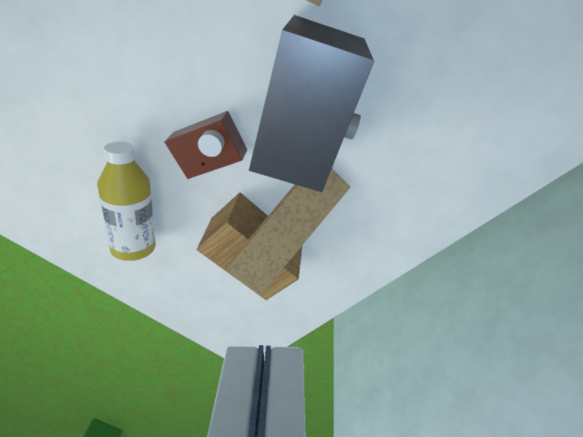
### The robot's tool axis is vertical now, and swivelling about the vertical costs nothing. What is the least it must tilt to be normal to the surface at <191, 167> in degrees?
0°

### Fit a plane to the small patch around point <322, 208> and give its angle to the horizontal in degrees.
33°

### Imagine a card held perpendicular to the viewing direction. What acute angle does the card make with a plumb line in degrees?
54°

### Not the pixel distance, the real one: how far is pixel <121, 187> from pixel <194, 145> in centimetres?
10 centimetres

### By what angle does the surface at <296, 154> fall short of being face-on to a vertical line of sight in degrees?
0°

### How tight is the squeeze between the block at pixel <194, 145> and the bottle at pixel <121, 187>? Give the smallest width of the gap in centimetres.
4 centimetres

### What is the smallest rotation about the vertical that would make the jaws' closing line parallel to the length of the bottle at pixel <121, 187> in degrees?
81°

